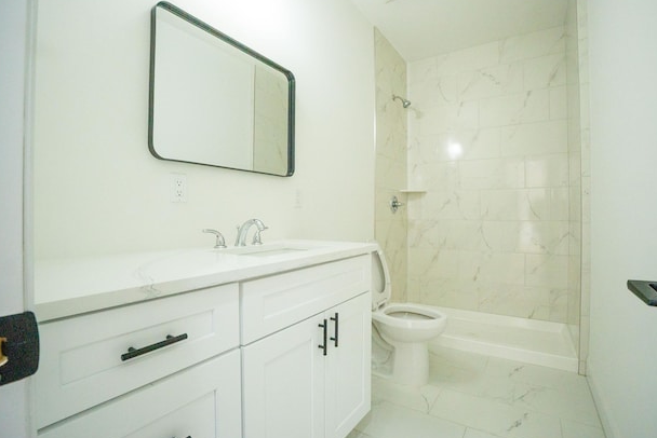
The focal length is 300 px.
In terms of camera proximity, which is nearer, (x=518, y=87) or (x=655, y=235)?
(x=655, y=235)

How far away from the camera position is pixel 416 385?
70.6 inches

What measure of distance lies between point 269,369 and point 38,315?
1.81 ft

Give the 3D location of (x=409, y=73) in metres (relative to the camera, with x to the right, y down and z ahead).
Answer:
(0.81, -1.46, 3.02)

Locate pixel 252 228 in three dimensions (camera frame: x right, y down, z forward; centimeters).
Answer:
(-35, 4, 142)

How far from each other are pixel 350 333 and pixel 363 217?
1109 millimetres

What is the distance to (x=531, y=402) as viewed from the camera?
1.62 metres

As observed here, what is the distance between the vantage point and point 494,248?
2643 millimetres

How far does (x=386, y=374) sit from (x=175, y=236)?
4.99 ft

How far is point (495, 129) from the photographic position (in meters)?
2.62

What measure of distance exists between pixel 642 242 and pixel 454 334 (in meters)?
1.72

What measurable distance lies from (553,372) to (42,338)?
2.51 meters

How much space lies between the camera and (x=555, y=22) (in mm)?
2349

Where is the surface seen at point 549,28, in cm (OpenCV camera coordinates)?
(180, -155, 243)

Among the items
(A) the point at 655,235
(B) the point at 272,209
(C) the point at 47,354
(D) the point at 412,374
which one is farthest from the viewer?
(D) the point at 412,374

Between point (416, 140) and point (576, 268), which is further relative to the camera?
point (416, 140)

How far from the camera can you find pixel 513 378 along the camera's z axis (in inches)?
73.7

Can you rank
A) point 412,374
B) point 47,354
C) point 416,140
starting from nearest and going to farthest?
point 47,354 < point 412,374 < point 416,140

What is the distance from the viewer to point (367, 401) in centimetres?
136

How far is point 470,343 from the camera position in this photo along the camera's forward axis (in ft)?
7.37

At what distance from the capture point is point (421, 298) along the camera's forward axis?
2927mm

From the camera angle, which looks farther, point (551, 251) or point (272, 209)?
point (551, 251)

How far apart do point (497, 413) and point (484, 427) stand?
0.15 m
